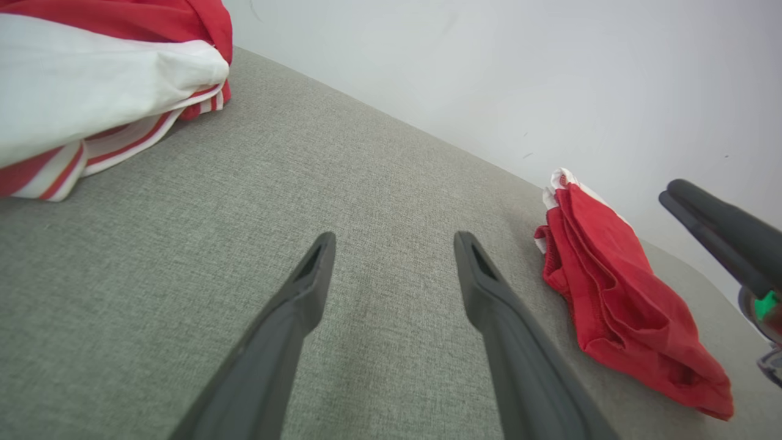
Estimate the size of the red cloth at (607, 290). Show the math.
Actual size ~ 17.5 cm
Opposite edges: (550, 210), (690, 406)
Apparent size = sqrt((690 - 550)**2 + (406 - 210)**2) = 241 px
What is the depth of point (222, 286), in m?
0.139
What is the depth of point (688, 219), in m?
0.173
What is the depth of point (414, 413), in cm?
13.9
